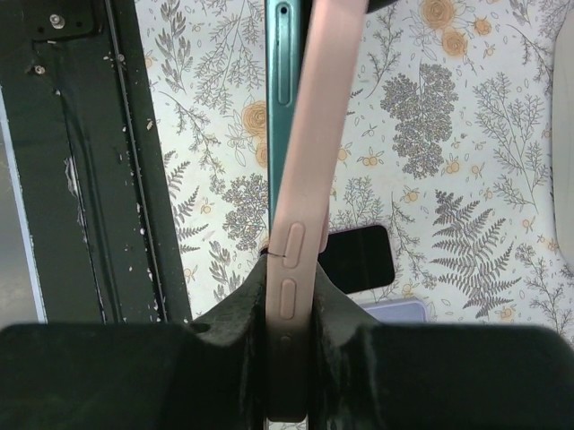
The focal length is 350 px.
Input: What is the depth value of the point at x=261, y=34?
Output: 38.8 centimetres.
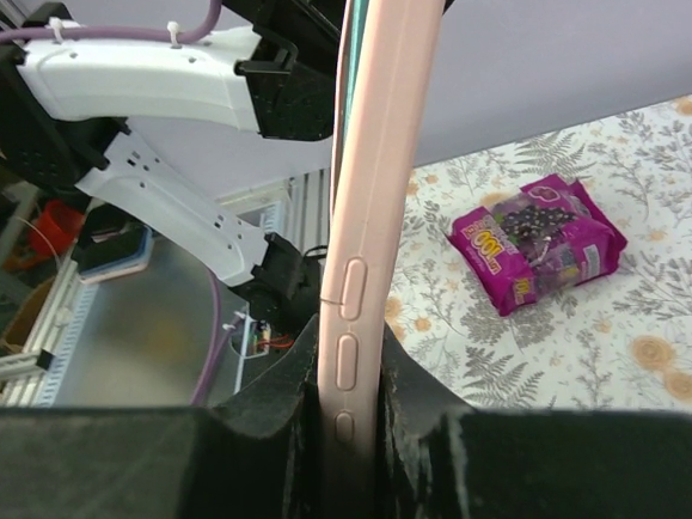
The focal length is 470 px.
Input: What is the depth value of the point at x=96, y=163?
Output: 41.5 centimetres.
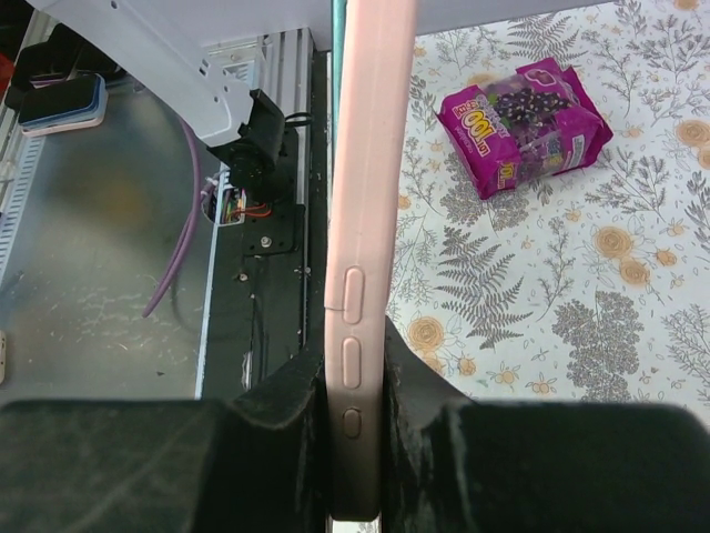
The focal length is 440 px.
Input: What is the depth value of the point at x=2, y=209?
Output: 69.0 centimetres.
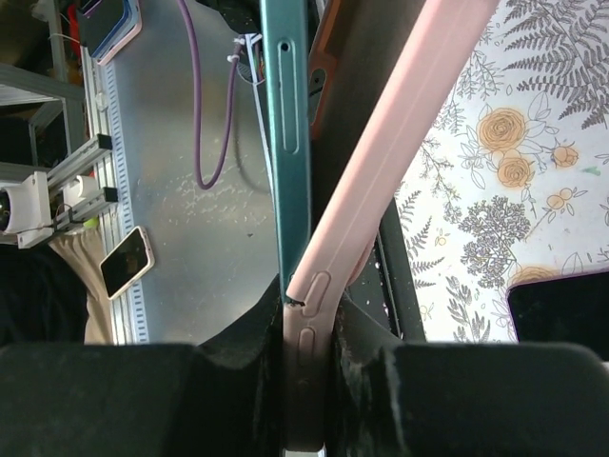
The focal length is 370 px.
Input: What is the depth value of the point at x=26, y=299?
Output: 86.0 centimetres.
